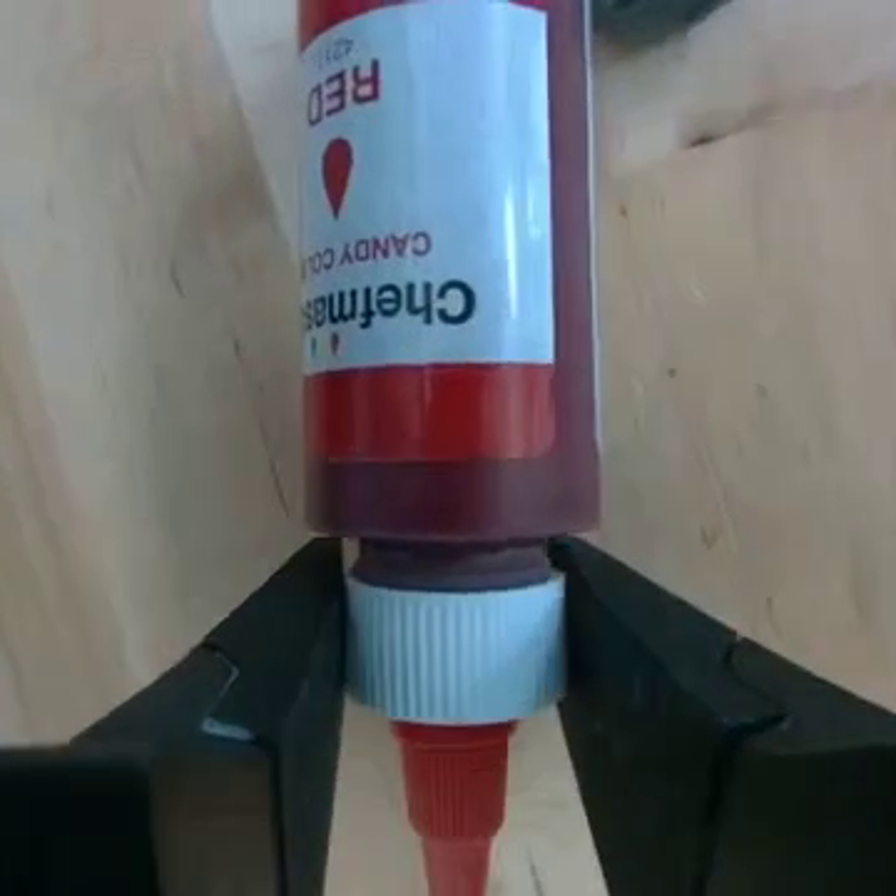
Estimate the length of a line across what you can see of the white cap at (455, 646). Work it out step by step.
Actual size ≈ 1.4 cm
Endpoints: (455, 593), (455, 723)
Size in pixels = 723 − 593 = 130 px
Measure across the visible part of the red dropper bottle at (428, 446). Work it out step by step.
Actual size ≈ 3.2 cm
Endpoints: (308, 449), (597, 443)
Size in pixels = √((597 − 308)² + (449 − 443)²) = 289 px
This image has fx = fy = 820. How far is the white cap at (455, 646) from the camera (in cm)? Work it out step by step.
Depth = focal length × actual size ÷ size in pixels = 820 × 1.4 ÷ 130 = 8.8 cm
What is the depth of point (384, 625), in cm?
8.7
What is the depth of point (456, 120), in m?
0.079
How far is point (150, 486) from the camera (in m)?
0.120
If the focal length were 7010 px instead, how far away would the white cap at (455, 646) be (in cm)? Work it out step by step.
Depth = focal length × actual size ÷ size in pixels = 7010 × 1.4 ÷ 130 = 75.5 cm
